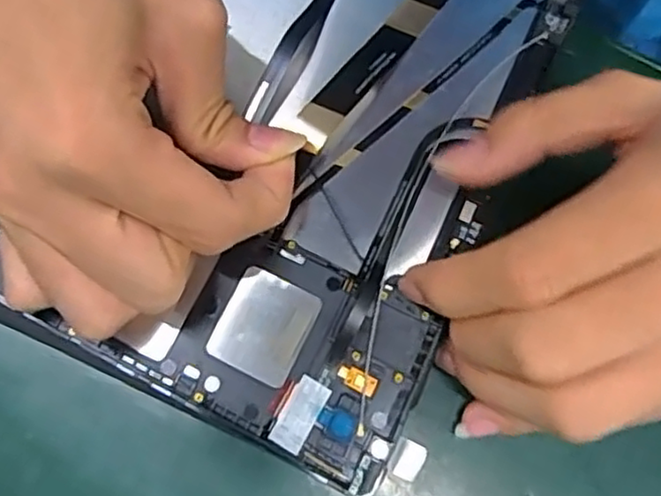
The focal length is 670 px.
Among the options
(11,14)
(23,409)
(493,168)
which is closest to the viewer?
(11,14)

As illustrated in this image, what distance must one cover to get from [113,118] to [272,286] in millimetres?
82

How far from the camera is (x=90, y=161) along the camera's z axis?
0.545 feet

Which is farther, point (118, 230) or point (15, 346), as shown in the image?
point (15, 346)

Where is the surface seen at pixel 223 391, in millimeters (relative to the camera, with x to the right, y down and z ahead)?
(-34, 44, 216)

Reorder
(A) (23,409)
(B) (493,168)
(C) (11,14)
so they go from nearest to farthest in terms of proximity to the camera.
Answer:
(C) (11,14) < (B) (493,168) < (A) (23,409)

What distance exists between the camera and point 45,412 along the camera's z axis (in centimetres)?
23.5

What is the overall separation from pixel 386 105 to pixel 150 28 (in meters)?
0.092

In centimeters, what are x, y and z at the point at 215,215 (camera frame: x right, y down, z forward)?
(-3.3, -1.0, 18.9)

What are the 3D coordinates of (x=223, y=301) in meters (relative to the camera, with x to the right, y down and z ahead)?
(-0.036, 0.016, 0.223)

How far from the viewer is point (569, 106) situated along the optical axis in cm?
20.7

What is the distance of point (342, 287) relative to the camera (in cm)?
22.5

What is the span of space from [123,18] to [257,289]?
0.315 feet

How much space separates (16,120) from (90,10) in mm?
36

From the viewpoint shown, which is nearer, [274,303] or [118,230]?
[118,230]

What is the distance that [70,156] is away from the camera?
164 mm

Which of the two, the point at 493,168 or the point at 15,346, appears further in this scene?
the point at 15,346

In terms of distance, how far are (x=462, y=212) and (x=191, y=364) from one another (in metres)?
0.103

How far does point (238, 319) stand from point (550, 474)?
11.5cm

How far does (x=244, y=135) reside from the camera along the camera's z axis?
8.52 inches

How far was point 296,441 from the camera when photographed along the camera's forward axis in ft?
0.695

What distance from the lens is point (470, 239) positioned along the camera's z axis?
0.229 metres

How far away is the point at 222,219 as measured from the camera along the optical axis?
191 millimetres
